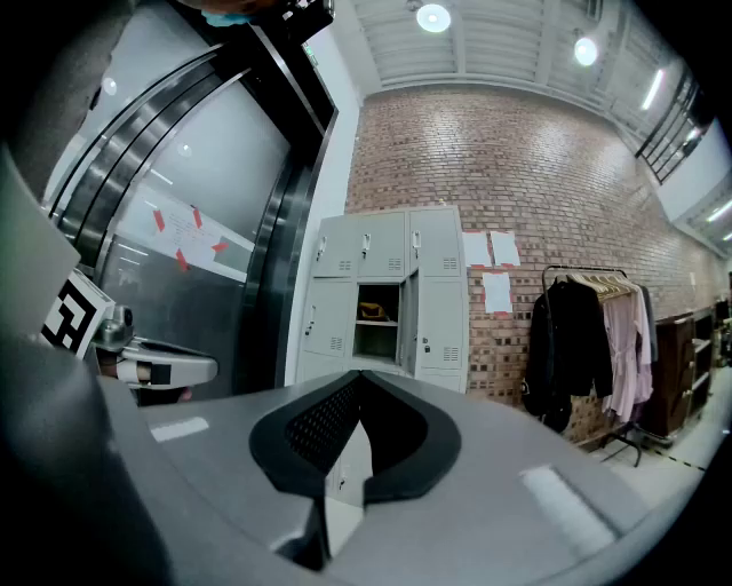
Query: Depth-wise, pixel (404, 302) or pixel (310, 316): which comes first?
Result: pixel (404, 302)
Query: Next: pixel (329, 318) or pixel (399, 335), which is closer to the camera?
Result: pixel (399, 335)
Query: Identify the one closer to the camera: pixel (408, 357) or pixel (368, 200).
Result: pixel (408, 357)
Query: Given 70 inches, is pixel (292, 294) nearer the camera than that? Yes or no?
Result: yes
